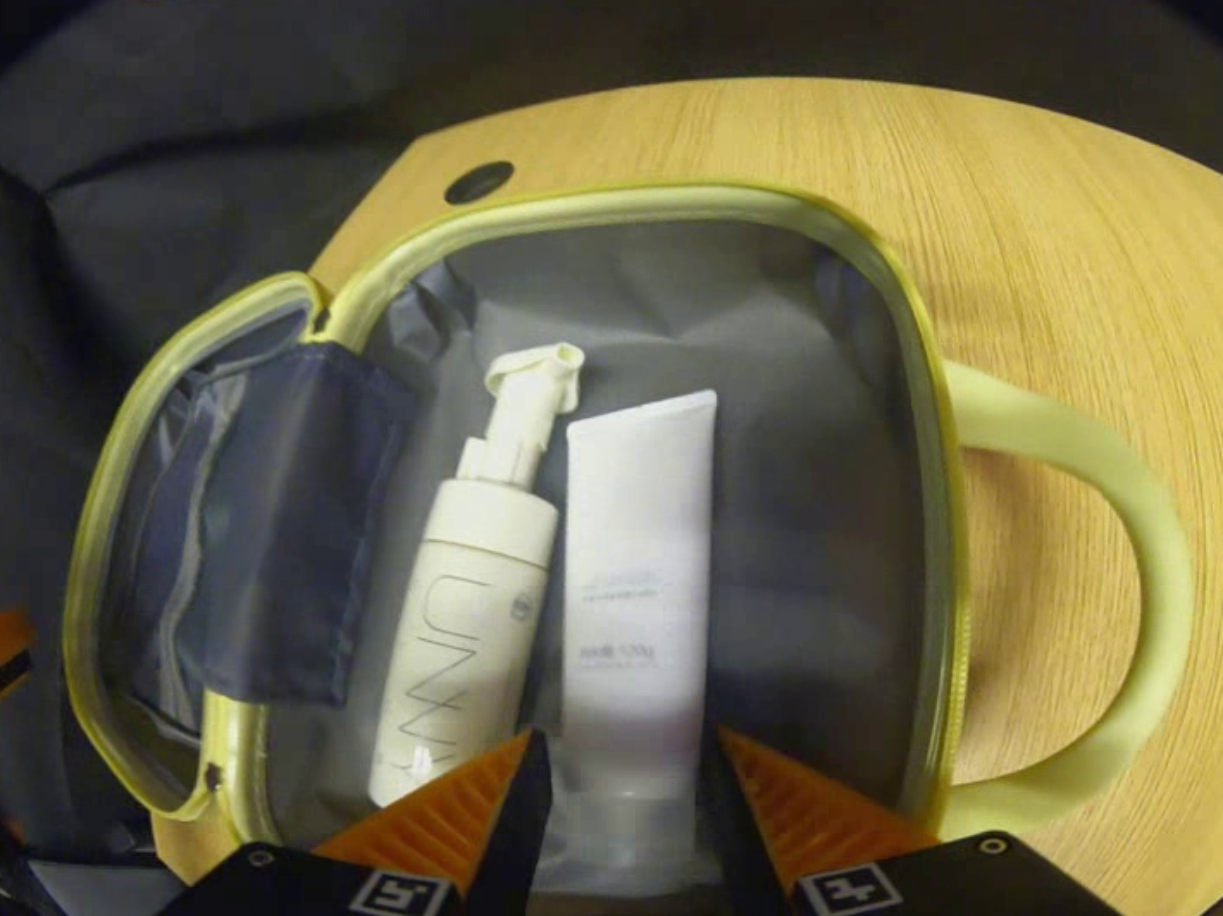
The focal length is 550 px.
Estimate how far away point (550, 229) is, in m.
0.181
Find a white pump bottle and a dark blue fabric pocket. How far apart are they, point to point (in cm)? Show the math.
White pump bottle: pixel (467, 610), depth ≈ 15.8 cm
Dark blue fabric pocket: pixel (264, 532), depth ≈ 15.9 cm
Offset across the image ≈ 7.9 cm
Depth offset = 15.9 − 15.8 = 0.1 cm
Total distance = √(offset across the image² + depth offset²) = √(7.9² + 0.1²) = 7.9 cm
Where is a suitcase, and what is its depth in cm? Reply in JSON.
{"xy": [608, 222], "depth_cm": 17.4}
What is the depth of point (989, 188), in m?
0.199
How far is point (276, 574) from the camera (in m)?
0.160
